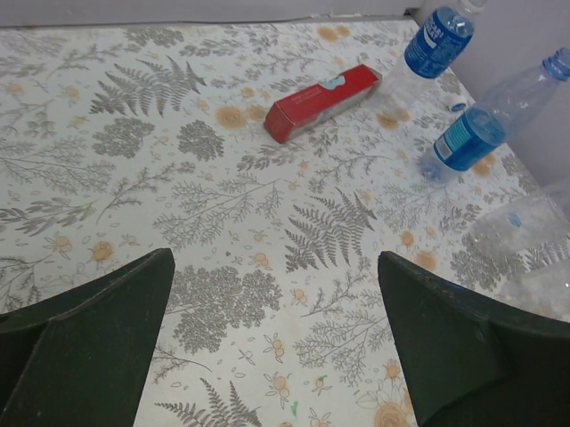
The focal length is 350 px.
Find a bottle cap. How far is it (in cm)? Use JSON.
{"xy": [456, 102], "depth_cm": 65.2}
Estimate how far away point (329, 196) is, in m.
0.47
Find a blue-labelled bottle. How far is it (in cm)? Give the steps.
Location: (515, 101)
Edges: (483, 96), (516, 134)
Apparent size = √((516 − 483)² + (134 − 96)²) = 50 px
True size ≈ 6.2 cm
Distance from the camera = focal length × true size ÷ apparent size = 350 × 6.2 ÷ 50 = 43.4 cm
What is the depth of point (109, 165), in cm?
39.1
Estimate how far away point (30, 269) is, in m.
0.32
